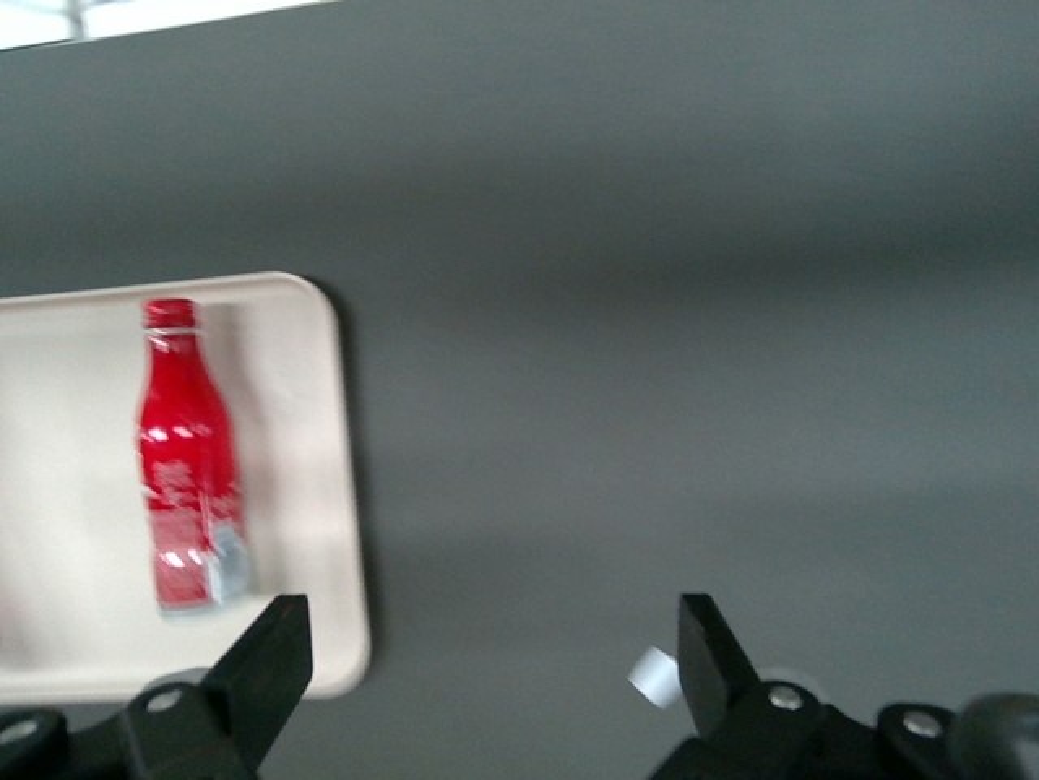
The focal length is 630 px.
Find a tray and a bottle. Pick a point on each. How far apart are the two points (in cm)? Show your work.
Tray: pixel (85, 634), depth: about 41.4 cm
Bottle: pixel (185, 434), depth: about 35.3 cm
Gap in the image plane: about 17.1 cm
Depth gap = 41.4 - 35.3 = 6.1 cm
Total distance = sqrt(gap in the image plane^2 + depth gap^2) = sqrt(17.1^2 + 6.1^2) = 18.2 cm
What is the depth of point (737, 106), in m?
0.362
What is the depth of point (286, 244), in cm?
38.6
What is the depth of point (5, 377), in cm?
40.0
